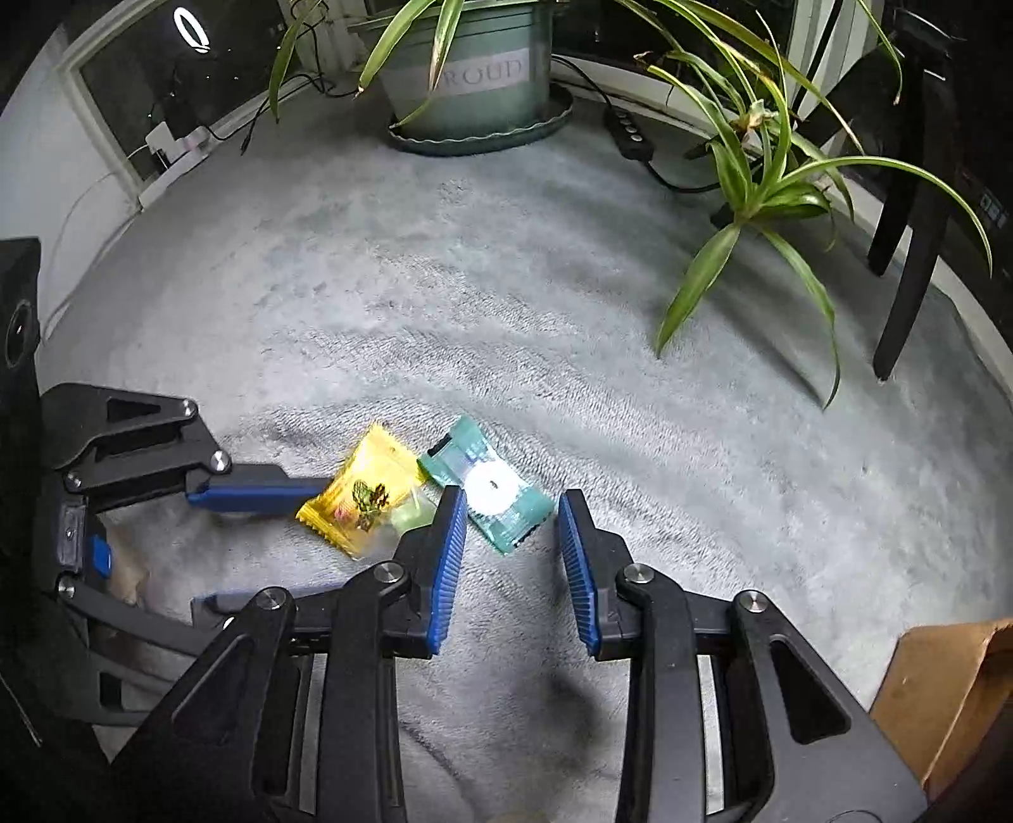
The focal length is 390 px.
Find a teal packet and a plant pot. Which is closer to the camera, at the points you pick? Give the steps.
Teal packet: pixel (508, 507), depth ≈ 12.6 cm
Plant pot: pixel (494, 81), depth ≈ 18.4 cm
Depths: 12.6 < 18.4
Answer: teal packet
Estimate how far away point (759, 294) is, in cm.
16.0
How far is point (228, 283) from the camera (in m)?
0.20
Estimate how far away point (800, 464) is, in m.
0.12
